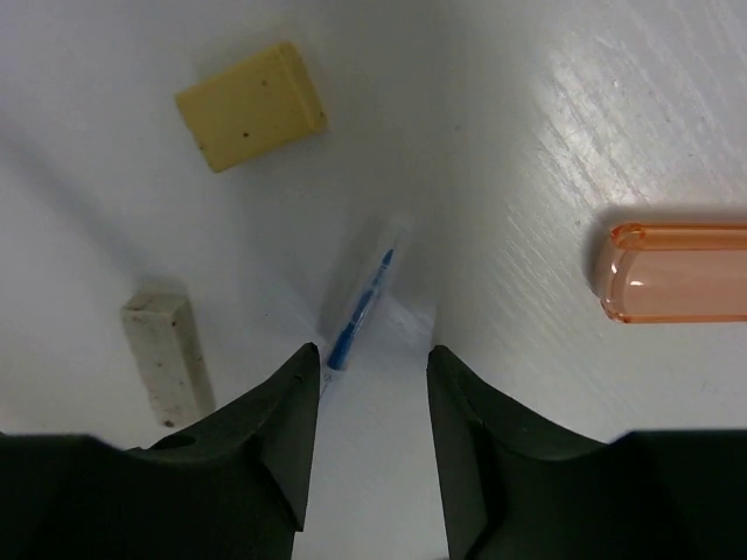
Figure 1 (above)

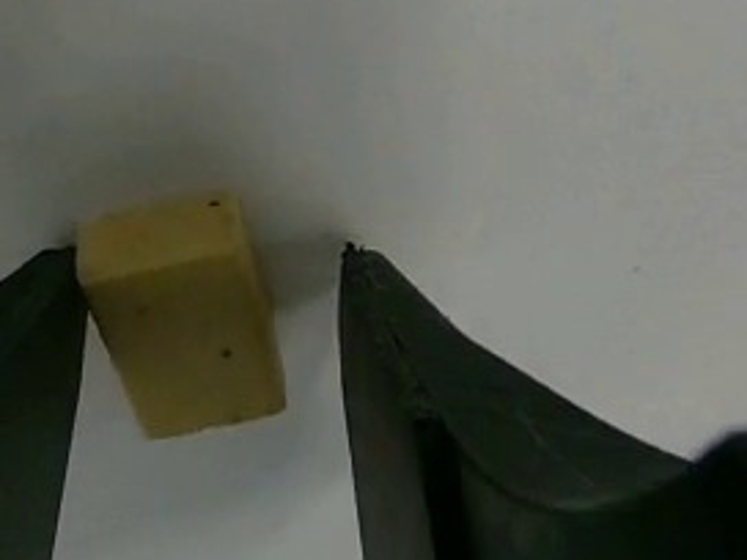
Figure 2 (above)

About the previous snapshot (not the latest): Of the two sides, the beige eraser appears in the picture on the left.
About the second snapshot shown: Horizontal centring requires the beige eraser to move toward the right.
